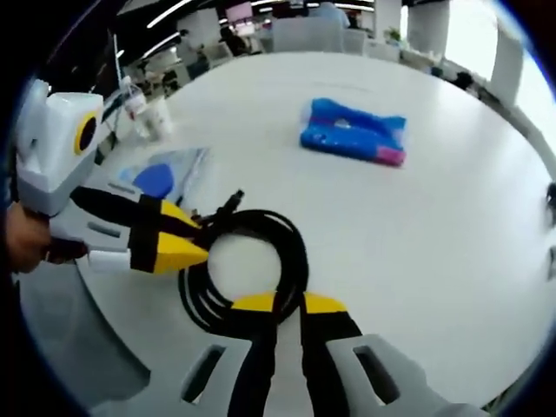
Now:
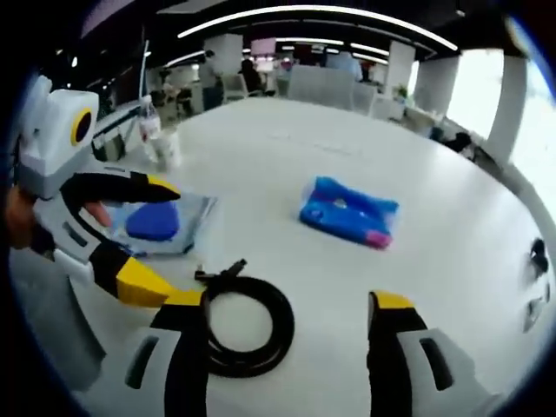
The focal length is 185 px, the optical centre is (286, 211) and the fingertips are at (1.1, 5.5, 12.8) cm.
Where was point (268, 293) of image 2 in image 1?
[272, 224]
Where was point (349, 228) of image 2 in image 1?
[356, 146]
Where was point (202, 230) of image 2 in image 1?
[196, 177]
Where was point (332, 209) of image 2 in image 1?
[334, 131]
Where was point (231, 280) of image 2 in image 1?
[228, 218]
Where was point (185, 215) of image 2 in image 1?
[180, 170]
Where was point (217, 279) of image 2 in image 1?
[213, 219]
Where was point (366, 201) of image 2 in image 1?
[370, 119]
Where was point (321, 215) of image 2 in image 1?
[323, 138]
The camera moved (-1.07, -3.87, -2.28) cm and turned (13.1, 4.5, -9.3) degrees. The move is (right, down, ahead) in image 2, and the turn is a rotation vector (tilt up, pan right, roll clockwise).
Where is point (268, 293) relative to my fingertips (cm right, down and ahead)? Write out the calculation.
In image 1: (272, 224)
Lens distortion: too large to triangulate
Depth by eye ≈ 17.5 cm
Right of the camera ≈ -1.8 cm
Down from the camera ≈ 8.3 cm
From the fingertips = (right, down, depth) − fingertips = (-1.8, 8.3, 17.5) − (1.1, 5.5, 12.8) = (-2.9, 2.8, 4.7) cm
Between the fingers? no
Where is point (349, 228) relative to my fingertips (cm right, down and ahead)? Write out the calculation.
In image 1: (356, 146)
Lens distortion: too large to triangulate
Depth by eye ≈ 23.4 cm
Right of the camera ≈ 8.4 cm
Down from the camera ≈ 2.2 cm
From the fingertips = (right, down, depth) − fingertips = (8.4, 2.2, 23.4) − (1.1, 5.5, 12.8) = (7.3, -3.3, 10.6) cm
Between the fingers? no
